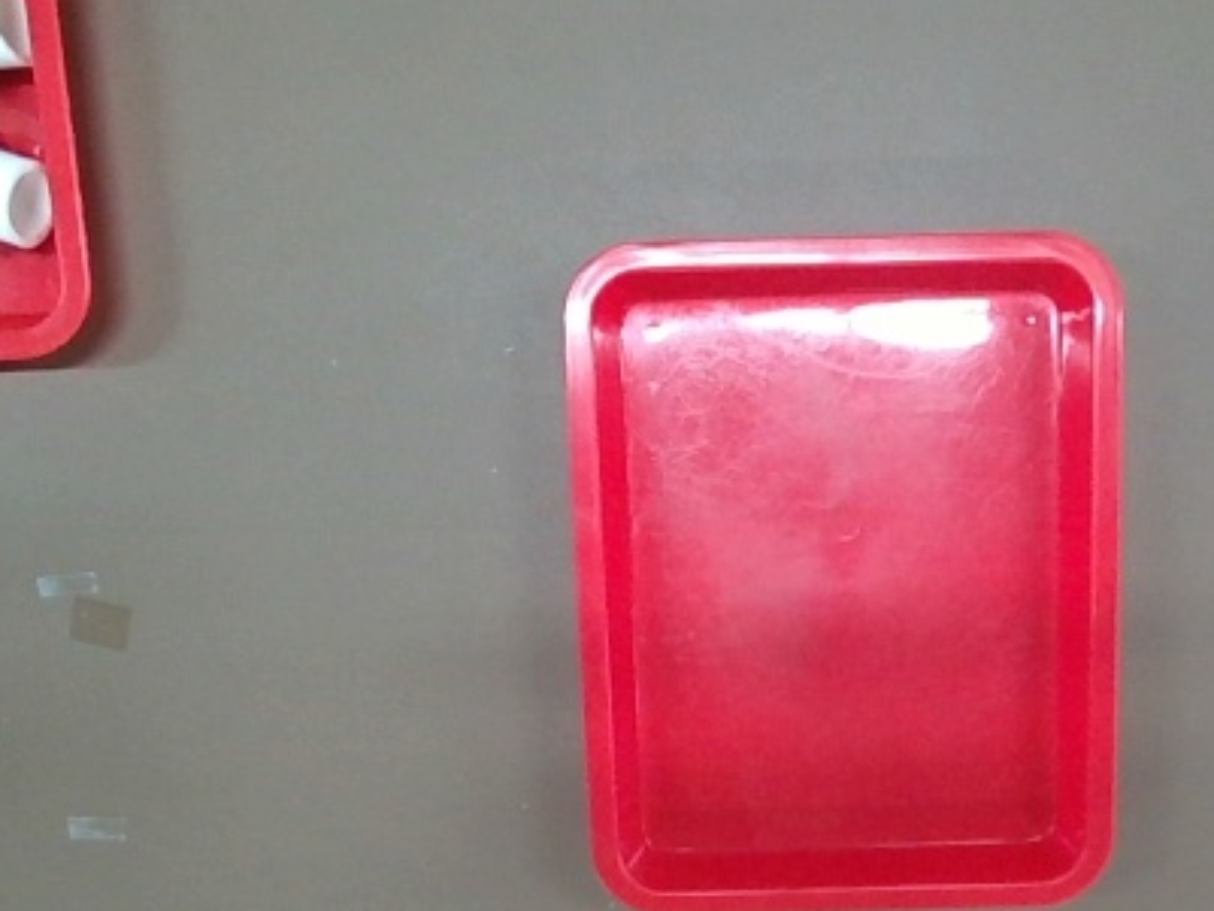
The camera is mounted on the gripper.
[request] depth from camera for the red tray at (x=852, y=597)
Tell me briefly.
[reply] The distance from the camera to the red tray at (x=852, y=597) is 23.7 inches.
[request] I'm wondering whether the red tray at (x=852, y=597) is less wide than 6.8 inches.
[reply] no
